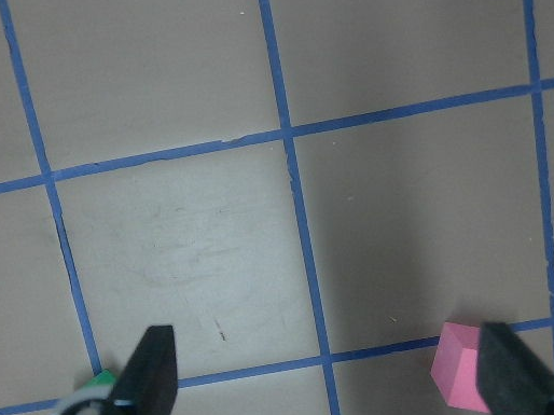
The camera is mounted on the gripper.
Operator: Tell me how much farther the gripper must advance to line up with the pink cube. Use a full sentence.
Robot: The fingertips would come level with the pink cube after a forward move of 27.1 centimetres.
Operator: With respect to the gripper, is the pink cube located on the left or on the right? Use a full sentence.
Robot: To center on the pink cube, the arm must translate right.
